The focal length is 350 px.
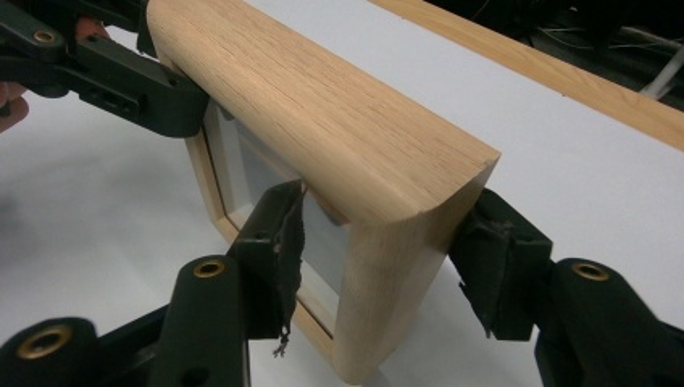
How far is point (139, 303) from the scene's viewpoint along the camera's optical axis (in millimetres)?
193

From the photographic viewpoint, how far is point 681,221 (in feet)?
0.755

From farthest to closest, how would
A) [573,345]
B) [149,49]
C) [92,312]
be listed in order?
1. [92,312]
2. [149,49]
3. [573,345]

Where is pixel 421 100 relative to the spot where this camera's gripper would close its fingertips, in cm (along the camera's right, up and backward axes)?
(6.3, 8.9, -19.9)

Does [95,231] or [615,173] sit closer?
[95,231]

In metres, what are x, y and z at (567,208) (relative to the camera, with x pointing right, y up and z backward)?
(0.153, -0.011, -0.236)

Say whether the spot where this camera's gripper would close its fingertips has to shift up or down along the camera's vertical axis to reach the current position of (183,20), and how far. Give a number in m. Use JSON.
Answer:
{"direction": "up", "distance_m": 0.056}

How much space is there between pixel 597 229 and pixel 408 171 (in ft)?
0.726

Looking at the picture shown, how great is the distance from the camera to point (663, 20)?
59.29 inches

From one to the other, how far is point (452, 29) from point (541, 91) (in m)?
0.166

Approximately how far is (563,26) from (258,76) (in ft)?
6.790

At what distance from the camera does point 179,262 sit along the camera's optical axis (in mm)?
209

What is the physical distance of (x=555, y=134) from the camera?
28.3 centimetres

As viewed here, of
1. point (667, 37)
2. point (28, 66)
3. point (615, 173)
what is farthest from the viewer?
point (667, 37)

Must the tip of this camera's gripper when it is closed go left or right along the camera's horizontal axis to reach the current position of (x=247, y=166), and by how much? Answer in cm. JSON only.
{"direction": "left", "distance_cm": 4.3}

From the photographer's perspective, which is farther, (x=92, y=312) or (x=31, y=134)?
(x=31, y=134)

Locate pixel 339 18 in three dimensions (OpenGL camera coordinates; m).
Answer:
(-0.002, 0.206, -0.412)

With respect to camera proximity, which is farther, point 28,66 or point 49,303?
point 49,303

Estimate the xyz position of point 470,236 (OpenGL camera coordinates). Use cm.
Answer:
(3.1, -1.0, -8.3)

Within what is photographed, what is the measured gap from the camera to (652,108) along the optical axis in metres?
0.338

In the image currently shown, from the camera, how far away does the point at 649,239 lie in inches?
8.70

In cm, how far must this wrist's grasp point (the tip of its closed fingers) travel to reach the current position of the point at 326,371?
10.2

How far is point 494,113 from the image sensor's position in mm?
300

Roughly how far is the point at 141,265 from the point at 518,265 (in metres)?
0.209

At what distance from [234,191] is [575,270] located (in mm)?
142

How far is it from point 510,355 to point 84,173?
0.300 meters

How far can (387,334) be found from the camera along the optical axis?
112mm
